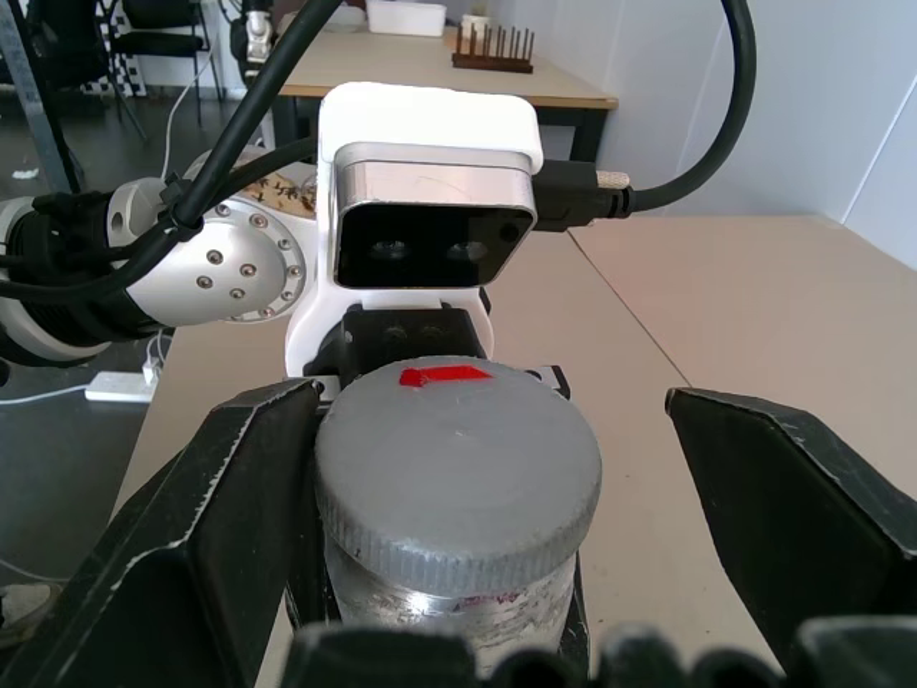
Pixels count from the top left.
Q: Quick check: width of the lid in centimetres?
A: 4.3
